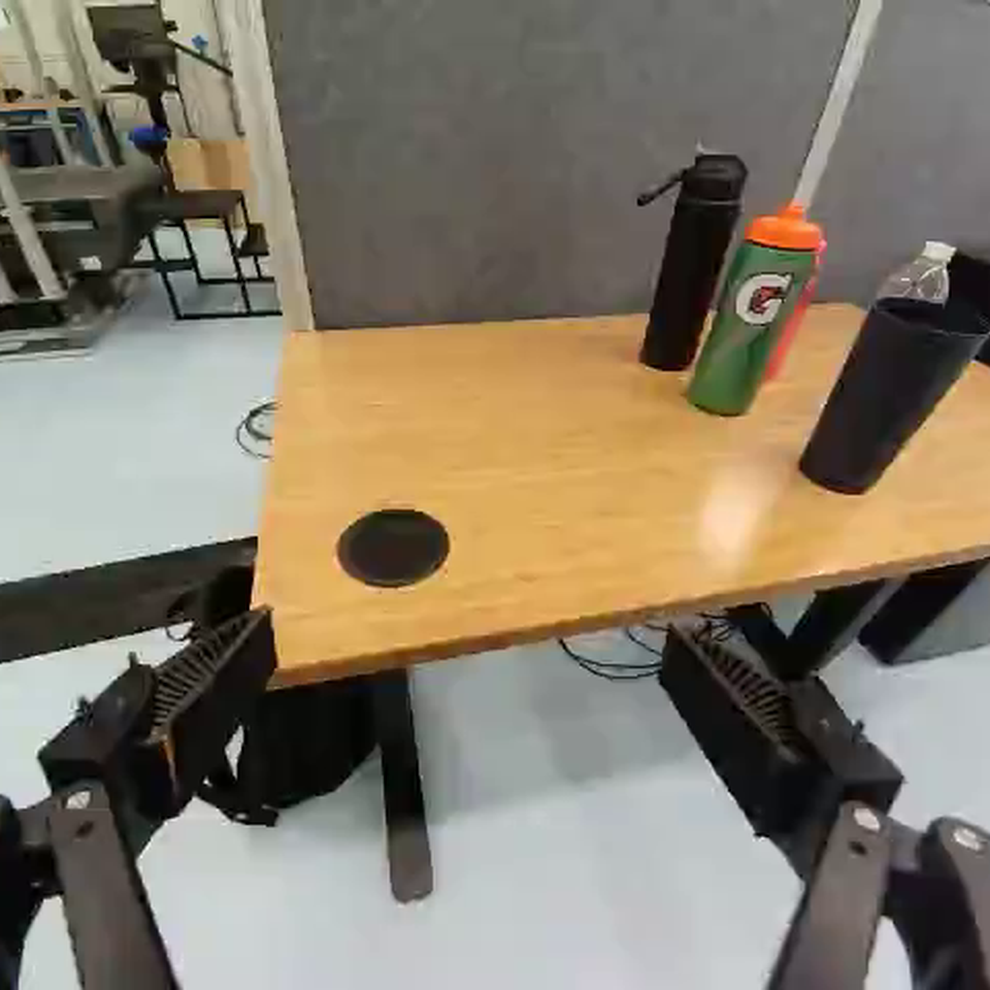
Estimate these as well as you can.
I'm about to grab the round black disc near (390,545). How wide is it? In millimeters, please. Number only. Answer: 93
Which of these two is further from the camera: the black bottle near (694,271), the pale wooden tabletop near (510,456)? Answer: black bottle
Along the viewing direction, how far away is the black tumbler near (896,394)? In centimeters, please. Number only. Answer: 42.1
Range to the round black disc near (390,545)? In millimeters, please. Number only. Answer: 414
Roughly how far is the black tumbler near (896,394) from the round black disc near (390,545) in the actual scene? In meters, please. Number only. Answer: 0.455
